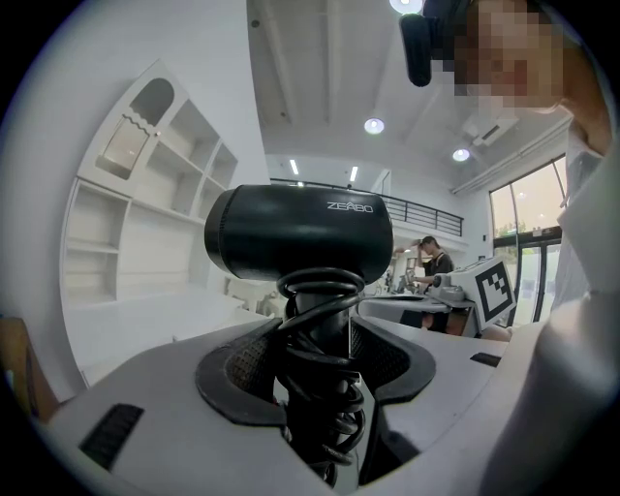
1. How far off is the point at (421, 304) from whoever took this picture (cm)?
In this image, the depth of the point at (421, 304) is roughly 13.5 cm.
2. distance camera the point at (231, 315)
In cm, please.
The camera sees the point at (231, 315) at a depth of 92.7 cm.
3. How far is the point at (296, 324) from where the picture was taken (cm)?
From where the picture was taken, the point at (296, 324) is about 9.4 cm away.
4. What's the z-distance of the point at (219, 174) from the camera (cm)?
The z-distance from the camera to the point at (219, 174) is 112.0 cm.
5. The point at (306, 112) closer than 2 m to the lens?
Nope.
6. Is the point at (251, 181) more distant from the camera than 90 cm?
Yep.
